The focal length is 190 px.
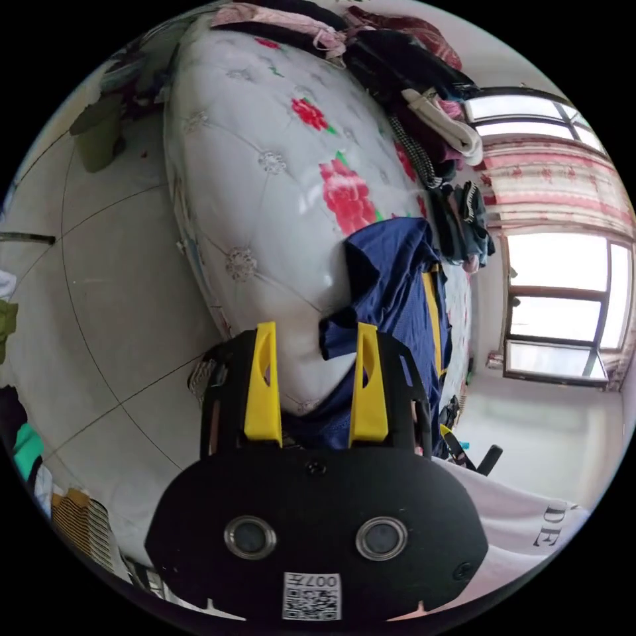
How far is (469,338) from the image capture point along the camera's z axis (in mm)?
1302

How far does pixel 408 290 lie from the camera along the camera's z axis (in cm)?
30.7

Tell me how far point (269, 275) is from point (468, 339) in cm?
164.9

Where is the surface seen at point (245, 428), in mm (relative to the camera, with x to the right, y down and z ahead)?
(-28, 39, 60)

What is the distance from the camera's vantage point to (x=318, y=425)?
0.642ft

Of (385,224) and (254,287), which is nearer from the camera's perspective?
(254,287)

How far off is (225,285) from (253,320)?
0.042 metres

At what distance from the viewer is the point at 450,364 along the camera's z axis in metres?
0.740

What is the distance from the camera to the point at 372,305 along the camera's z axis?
0.775 ft

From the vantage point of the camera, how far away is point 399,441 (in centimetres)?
5.7

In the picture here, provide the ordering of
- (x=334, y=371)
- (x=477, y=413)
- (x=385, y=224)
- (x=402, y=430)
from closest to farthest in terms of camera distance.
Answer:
(x=402, y=430) → (x=334, y=371) → (x=385, y=224) → (x=477, y=413)

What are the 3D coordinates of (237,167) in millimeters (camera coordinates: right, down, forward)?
(-73, -137, 121)

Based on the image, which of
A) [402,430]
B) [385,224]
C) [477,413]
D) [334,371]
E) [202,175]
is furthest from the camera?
[477,413]

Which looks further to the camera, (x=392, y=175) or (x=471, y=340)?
(x=471, y=340)

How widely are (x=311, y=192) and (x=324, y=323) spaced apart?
141 millimetres

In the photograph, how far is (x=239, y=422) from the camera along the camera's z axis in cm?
6.1

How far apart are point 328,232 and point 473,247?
51.4cm

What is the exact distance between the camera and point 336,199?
0.656 ft

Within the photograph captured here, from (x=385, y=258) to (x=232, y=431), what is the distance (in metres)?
0.285

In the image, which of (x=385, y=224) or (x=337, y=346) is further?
(x=385, y=224)

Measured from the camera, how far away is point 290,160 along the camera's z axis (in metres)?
0.150

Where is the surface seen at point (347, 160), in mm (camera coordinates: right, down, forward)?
(41, -240, 213)

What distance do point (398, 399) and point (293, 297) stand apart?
0.125 metres
